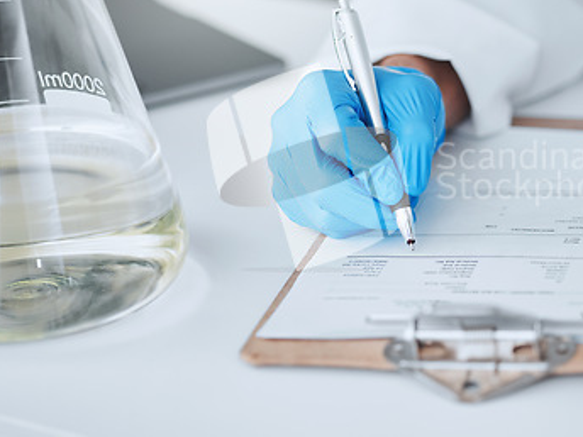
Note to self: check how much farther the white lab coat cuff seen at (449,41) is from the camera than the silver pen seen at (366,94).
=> 14.1 centimetres
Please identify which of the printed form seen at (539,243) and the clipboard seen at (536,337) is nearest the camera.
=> The clipboard
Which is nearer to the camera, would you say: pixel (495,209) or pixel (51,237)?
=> Pixel (51,237)
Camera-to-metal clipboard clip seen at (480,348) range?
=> 56.9 centimetres
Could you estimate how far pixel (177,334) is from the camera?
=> 61.3 centimetres
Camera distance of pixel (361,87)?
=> 69.8 centimetres
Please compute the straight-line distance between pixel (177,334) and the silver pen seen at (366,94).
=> 16.3 centimetres
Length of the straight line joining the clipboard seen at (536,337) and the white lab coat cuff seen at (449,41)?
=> 31.0 centimetres
